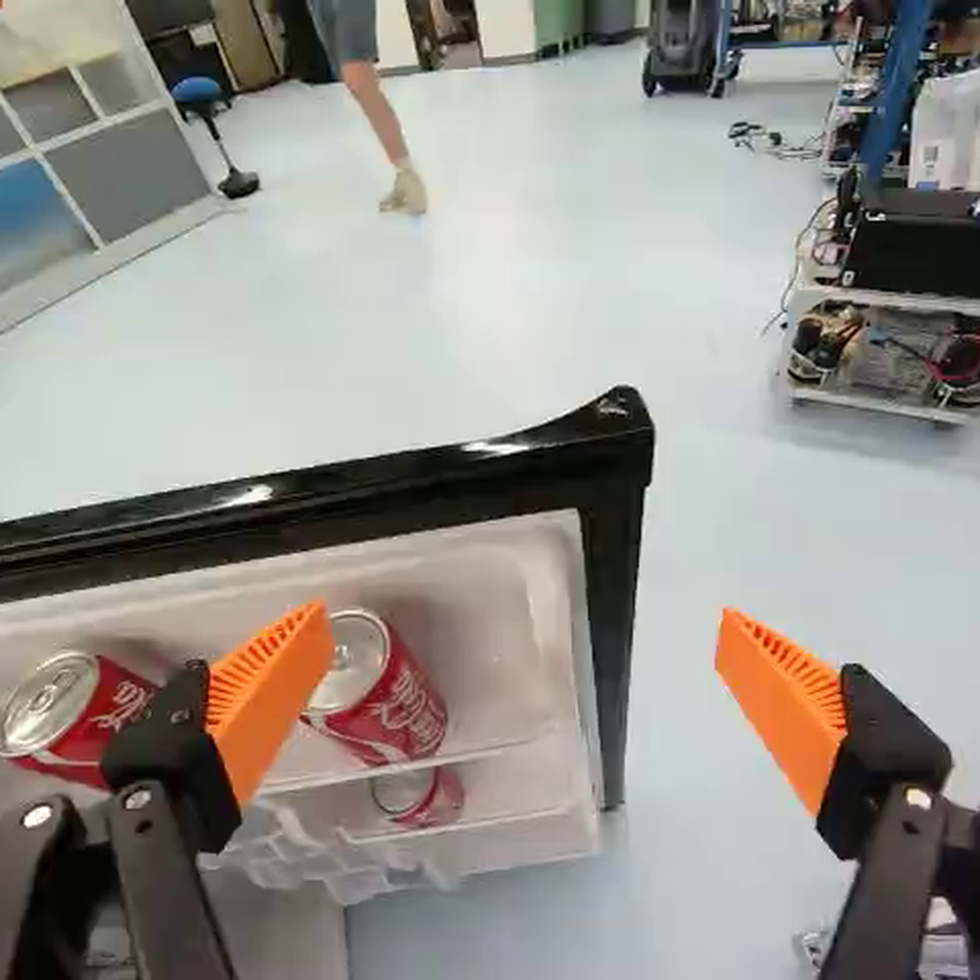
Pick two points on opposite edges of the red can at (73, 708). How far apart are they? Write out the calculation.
Real span ≈ 6.5 cm
Edge pixels: (41, 770), (101, 656)
Span in the image = √((101 − 41)² + (770 − 656)²) = 129 px
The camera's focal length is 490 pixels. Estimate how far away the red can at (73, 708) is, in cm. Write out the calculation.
Depth = focal length × real span / span in the image = 490 × 6.5 / 129 = 24.7 cm
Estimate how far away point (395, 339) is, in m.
1.912
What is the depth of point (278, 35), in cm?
616.0
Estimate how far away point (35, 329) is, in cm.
254.7
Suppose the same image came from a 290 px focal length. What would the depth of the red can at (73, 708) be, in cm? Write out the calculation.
Depth = focal length × real span / span in the image = 290 × 6.5 / 129 = 14.6 cm
